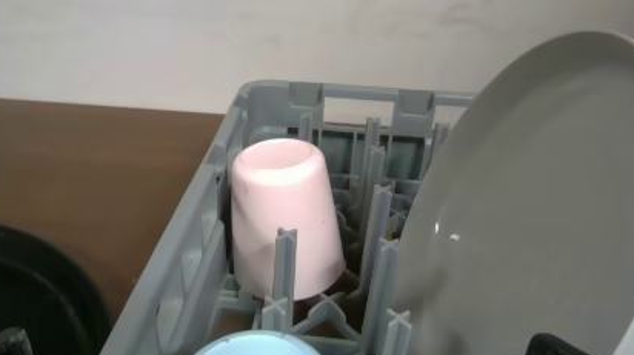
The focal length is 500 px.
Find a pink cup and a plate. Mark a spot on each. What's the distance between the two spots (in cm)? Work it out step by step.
Pink cup: pixel (280, 180), depth ≈ 28.8 cm
Plate: pixel (554, 231), depth ≈ 21.2 cm
Gap across the image ≈ 11.7 cm
Depth gap = 28.8 - 21.2 = 7.6 cm
Distance = sqrt(gap across the image^2 + depth gap^2) = sqrt(11.7^2 + 7.6^2) = 14.0 cm
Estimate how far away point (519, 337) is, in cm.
21.8
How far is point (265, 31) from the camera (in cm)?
58.4
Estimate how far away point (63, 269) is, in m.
0.345
